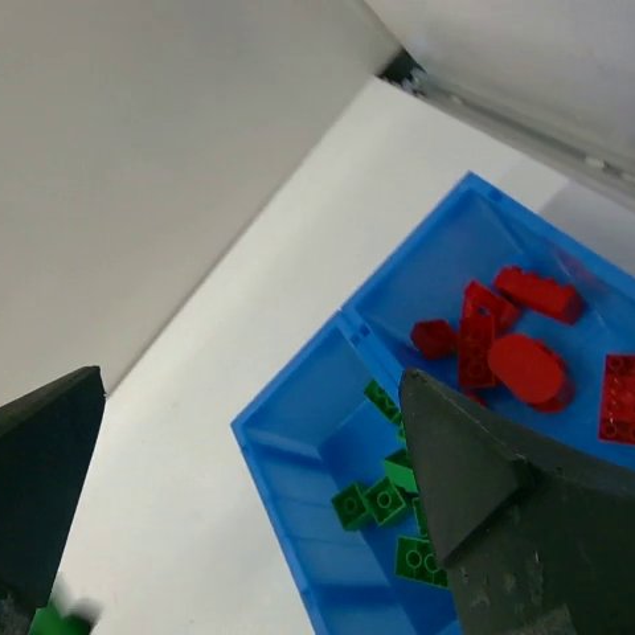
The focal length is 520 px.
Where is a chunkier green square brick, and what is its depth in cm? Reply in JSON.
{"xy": [351, 508], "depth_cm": 46.7}
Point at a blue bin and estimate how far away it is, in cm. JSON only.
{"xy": [312, 437], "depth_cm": 52.8}
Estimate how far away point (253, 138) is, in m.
0.70
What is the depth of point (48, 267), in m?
0.70
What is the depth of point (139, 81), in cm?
60.1
